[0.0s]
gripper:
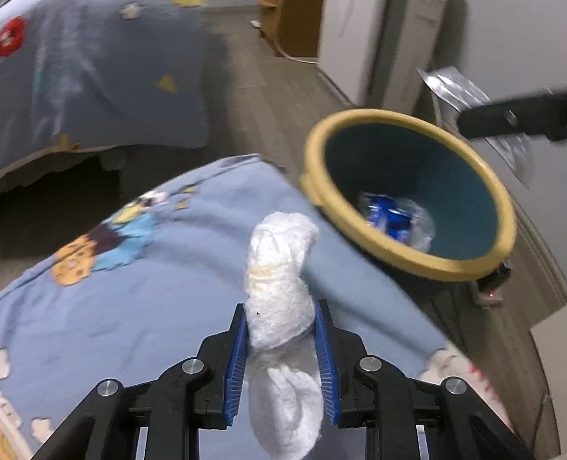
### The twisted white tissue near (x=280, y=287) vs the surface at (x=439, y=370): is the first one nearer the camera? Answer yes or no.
Yes.

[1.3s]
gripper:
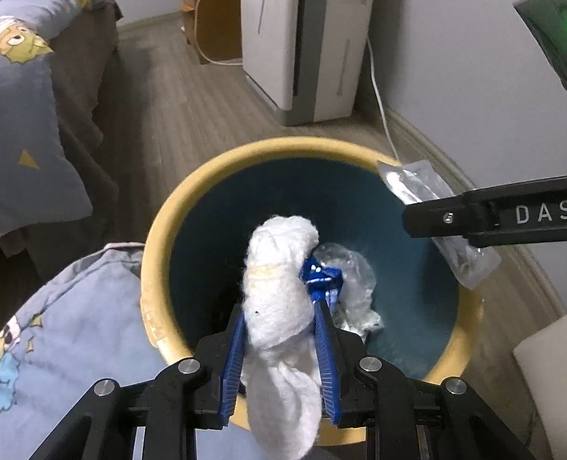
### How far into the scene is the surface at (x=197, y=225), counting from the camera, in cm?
23.8 centimeters.

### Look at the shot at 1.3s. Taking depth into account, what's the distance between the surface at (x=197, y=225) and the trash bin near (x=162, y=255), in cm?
5.6 centimeters.

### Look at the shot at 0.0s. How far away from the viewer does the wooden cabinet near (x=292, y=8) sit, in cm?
101.7 centimeters.

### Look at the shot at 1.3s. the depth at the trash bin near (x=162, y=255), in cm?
18.8 centimeters.

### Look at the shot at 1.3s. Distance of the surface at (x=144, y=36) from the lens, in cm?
160.0 centimeters.

